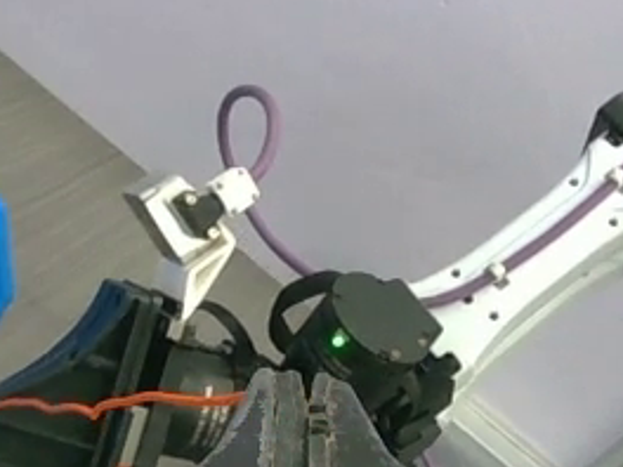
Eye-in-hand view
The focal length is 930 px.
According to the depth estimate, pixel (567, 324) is 89 cm from the camera.
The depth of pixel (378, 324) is 44 cm.
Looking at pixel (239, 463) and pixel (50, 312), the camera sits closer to pixel (239, 463).
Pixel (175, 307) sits 43 cm from the camera.
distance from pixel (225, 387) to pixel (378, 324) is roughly 8 cm
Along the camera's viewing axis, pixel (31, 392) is 42 cm out.
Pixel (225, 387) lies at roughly 45 cm from the camera.
